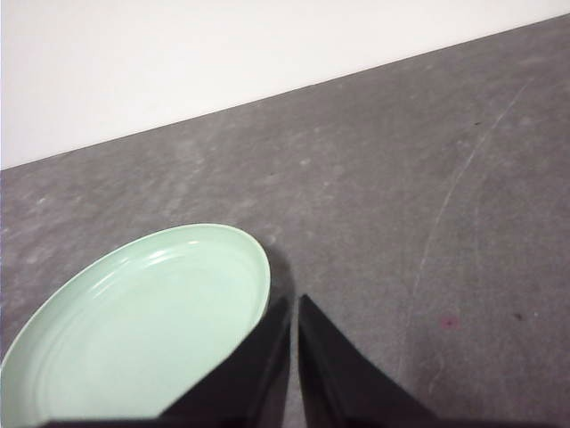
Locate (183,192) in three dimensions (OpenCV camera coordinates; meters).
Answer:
(-0.130, -0.025, 0.484)

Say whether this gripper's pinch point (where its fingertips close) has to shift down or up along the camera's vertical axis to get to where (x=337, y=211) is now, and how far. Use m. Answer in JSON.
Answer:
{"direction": "up", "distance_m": 0.031}

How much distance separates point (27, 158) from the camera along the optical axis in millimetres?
767

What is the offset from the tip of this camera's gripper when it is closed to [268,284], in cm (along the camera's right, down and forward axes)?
(-1.7, 1.8, 14.3)

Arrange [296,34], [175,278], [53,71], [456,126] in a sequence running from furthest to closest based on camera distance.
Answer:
[53,71], [296,34], [456,126], [175,278]

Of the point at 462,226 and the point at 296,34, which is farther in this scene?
the point at 296,34

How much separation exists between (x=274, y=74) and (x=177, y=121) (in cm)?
19.6

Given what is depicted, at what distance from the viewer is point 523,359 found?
20.7 centimetres

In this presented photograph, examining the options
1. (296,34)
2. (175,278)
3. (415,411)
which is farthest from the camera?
(296,34)

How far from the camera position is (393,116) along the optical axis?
1.598ft

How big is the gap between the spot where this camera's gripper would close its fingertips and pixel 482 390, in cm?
13.5

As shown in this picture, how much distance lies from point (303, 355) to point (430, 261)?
0.195 metres

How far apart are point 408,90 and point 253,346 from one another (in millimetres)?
516

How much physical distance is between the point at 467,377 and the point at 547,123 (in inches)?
11.08

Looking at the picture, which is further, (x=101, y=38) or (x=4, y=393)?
(x=101, y=38)

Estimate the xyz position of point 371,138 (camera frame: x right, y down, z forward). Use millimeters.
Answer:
(91, -84, 457)

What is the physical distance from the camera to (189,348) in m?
0.271

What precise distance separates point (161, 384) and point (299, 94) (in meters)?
0.514

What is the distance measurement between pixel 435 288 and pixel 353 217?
106mm

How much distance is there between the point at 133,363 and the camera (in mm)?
276

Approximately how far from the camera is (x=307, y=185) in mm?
412

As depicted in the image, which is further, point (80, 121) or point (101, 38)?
point (80, 121)

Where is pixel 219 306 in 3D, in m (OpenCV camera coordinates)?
(-0.053, 0.069, 0.296)

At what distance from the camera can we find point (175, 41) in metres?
0.642

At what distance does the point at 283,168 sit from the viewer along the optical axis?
0.460m

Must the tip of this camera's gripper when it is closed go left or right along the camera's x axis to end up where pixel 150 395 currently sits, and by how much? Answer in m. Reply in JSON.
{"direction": "left", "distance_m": 0.089}

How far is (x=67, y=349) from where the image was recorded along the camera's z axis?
303 millimetres
